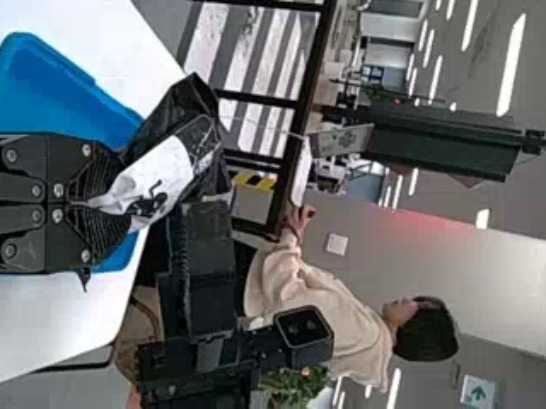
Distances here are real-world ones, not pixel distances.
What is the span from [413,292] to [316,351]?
6.781 feet

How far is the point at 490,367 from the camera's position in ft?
9.434

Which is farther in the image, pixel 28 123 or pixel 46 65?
pixel 28 123

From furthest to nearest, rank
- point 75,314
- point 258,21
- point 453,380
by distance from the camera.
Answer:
point 258,21 → point 453,380 → point 75,314

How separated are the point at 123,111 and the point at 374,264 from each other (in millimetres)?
2034

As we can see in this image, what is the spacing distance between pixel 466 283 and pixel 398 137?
0.995m

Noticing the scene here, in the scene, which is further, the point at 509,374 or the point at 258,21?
the point at 258,21

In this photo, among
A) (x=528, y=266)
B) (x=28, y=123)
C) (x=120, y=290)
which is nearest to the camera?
(x=28, y=123)

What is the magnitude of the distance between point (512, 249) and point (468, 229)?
24.7 centimetres

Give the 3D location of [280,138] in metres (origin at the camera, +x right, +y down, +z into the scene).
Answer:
(0.102, -0.987, 5.561)

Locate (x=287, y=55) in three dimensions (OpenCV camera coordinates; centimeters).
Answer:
(18.3, -199.4, 492.9)

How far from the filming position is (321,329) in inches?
13.74

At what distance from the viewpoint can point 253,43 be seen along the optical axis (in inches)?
139.22

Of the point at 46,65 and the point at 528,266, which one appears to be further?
the point at 528,266

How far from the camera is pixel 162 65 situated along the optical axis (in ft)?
2.305

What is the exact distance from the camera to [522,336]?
207.4cm

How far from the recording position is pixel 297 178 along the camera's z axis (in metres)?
1.429

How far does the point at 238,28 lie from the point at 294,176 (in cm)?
223.5

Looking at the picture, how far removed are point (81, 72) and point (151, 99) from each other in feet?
0.944

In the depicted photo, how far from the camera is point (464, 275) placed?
219.0 centimetres

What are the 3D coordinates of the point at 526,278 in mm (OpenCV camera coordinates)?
(1399, 412, 2134)

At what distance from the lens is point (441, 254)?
7.362 ft

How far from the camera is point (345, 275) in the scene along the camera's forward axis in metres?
2.309
